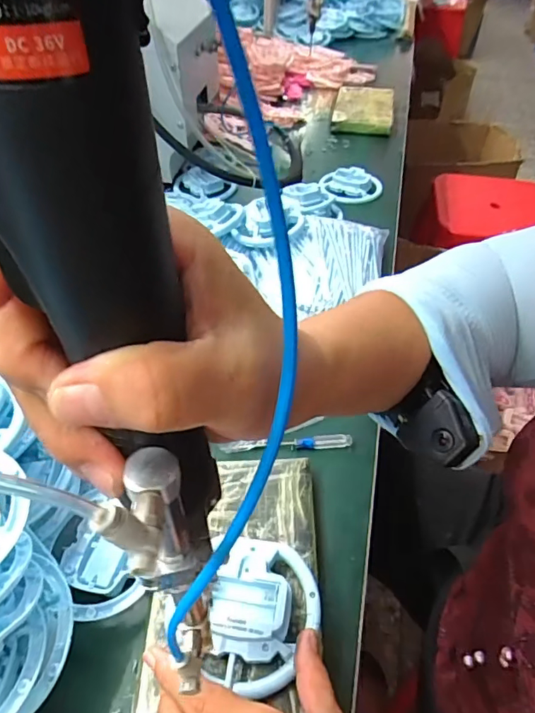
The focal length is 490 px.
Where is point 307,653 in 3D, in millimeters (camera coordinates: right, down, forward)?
(24, 183, 298)

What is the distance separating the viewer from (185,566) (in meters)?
0.171

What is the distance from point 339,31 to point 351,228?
1240 millimetres

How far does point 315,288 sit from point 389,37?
1465 millimetres

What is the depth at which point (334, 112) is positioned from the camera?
1.047 m

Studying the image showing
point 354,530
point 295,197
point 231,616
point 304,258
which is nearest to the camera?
point 231,616

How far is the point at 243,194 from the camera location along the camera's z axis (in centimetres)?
82.2

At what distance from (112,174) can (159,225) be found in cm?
2.0

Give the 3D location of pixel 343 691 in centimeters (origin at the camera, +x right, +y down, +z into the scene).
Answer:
(5.1, 22.7, 32.7)

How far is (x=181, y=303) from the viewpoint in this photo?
0.143 meters

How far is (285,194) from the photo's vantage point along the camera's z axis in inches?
30.29

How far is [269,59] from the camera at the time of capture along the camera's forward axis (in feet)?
3.687

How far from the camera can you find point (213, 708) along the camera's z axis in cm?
24.9

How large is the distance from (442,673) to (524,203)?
131.0cm

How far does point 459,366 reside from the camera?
0.240 meters

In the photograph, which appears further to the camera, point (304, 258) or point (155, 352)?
point (304, 258)

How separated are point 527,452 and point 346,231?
47.0 cm

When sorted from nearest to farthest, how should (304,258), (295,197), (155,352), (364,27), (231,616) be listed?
(155,352) → (231,616) → (304,258) → (295,197) → (364,27)

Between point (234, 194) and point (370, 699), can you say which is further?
point (370, 699)

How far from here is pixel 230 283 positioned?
15.0 cm

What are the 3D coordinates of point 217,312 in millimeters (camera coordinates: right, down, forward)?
(-15, -13, 143)

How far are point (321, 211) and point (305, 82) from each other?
67.5 centimetres

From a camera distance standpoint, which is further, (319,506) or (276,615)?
(319,506)
